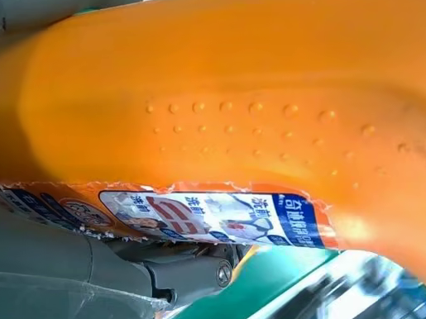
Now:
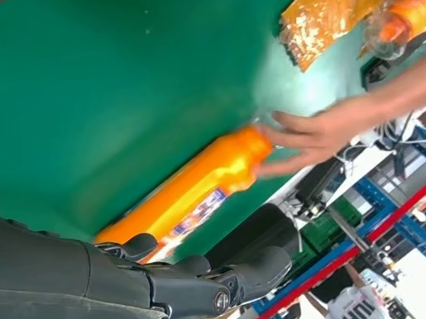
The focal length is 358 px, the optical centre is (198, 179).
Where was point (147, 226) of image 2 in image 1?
hidden
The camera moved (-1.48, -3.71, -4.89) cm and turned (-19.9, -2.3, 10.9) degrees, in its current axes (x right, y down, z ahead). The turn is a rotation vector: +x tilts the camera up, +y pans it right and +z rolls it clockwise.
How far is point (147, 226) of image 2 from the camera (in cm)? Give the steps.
Match in image 1: hidden, so can't triangulate
Depth by eye: about 43.5 cm
